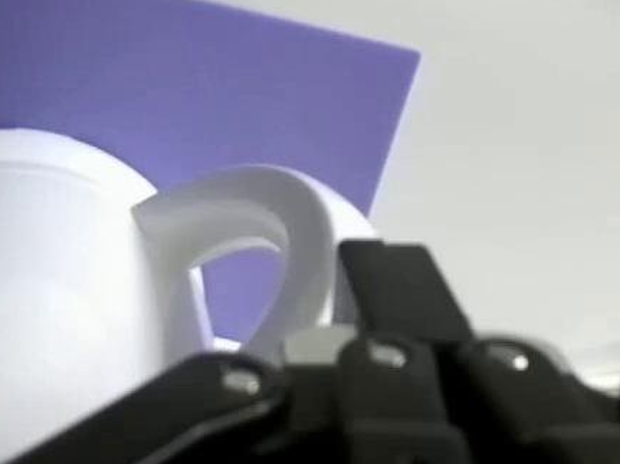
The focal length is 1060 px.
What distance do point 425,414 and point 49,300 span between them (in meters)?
0.154

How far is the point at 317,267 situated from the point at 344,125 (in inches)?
6.09

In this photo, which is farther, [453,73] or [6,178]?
[453,73]

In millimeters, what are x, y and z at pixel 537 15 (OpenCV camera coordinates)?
(77, -75, 369)

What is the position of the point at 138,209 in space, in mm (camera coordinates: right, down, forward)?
(-52, -7, 317)

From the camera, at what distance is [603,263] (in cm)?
41.7

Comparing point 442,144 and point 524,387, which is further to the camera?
point 442,144

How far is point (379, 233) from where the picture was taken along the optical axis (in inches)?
15.31

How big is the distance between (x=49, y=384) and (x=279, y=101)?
165mm

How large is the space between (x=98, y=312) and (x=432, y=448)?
16.5 cm

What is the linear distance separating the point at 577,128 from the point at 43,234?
20.4 centimetres

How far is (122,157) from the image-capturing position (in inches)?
13.90

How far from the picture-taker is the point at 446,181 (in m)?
0.387

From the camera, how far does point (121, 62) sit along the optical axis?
34.0cm

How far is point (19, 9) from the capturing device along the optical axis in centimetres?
32.6

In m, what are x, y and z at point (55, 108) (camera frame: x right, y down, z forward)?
(-0.084, -0.041, 0.341)

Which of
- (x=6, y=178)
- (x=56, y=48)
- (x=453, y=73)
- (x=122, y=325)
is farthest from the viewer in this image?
(x=453, y=73)

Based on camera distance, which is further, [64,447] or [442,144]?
[442,144]

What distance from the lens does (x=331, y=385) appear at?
0.427ft

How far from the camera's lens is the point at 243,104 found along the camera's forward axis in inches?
14.01

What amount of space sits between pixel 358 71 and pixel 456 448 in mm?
268

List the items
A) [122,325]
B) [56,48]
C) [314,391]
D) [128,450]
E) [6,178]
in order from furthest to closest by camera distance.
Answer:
[56,48], [6,178], [122,325], [314,391], [128,450]

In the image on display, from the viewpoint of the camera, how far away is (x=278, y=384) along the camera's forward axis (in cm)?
12.3
